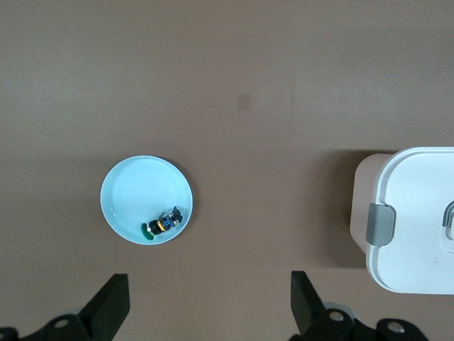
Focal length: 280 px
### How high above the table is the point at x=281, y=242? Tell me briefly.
It's 0.0 in up.

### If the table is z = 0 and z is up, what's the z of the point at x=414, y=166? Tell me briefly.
Its height is 5.8 in.

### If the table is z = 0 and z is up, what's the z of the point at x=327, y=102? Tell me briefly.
Its height is 0.0 in.

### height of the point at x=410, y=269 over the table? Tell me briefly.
Its height is 5.7 in.

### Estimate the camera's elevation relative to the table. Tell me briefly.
The camera is at 21.4 in.

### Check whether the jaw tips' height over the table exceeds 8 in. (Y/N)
Y

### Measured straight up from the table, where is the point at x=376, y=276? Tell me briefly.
It's 5.5 in up.

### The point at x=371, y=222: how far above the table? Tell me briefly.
Its height is 5.5 in.

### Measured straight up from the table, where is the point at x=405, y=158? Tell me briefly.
It's 5.8 in up.

